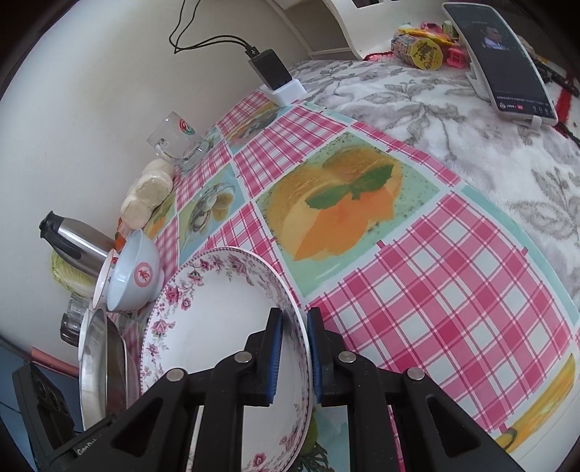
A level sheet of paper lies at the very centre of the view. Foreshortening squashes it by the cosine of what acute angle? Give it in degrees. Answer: 45
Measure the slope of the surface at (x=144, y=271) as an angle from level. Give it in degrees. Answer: 73
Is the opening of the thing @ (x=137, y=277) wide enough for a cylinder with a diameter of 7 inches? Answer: no
